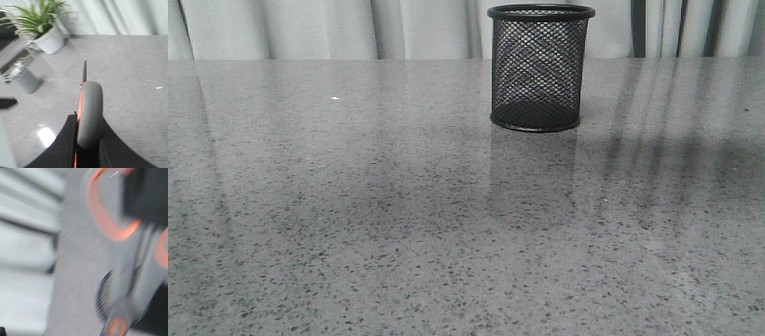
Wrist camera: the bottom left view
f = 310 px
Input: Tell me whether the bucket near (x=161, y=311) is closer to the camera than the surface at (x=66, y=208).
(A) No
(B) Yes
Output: (B)
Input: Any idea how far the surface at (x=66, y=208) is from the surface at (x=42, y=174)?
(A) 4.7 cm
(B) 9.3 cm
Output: (B)
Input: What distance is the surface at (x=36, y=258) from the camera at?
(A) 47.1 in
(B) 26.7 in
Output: (B)
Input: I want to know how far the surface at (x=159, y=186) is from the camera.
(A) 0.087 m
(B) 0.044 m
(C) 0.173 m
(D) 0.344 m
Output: (C)
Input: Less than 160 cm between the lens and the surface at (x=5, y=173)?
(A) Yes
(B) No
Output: (A)
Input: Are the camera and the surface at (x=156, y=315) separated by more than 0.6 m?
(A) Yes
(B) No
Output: (B)
